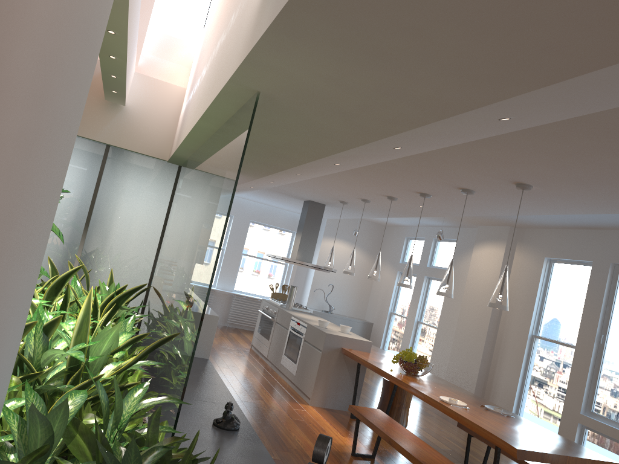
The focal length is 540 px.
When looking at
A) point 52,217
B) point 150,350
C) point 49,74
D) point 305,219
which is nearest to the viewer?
point 49,74

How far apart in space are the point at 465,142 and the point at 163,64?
150 inches

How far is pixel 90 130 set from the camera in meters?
5.55

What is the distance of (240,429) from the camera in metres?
3.52

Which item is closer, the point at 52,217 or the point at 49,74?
the point at 49,74

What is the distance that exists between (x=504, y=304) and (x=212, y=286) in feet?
24.1

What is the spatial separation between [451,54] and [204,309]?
1.54m

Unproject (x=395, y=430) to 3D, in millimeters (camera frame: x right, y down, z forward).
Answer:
(693, 1609, 4344)

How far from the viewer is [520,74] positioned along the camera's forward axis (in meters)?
1.73

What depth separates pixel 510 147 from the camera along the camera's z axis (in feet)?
10.9

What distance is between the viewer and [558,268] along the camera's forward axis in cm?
674

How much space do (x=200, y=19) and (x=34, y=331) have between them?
5800 mm

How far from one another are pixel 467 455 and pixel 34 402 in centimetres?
429

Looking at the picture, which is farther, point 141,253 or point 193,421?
point 141,253

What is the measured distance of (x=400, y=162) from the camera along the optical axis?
14.6 ft

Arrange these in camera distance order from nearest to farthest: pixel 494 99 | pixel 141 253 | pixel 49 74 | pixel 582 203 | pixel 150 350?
pixel 49 74, pixel 494 99, pixel 150 350, pixel 582 203, pixel 141 253

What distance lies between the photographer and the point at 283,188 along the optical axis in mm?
7759

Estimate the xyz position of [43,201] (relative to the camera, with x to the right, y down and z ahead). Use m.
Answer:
(-0.80, -0.09, 1.62)

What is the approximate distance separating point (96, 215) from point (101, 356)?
338 cm

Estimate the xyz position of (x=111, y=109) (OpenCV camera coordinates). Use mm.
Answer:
(-2072, -1287, 5610)

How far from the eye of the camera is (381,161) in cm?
444

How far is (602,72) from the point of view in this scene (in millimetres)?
1619

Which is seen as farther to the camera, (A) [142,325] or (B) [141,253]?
(B) [141,253]
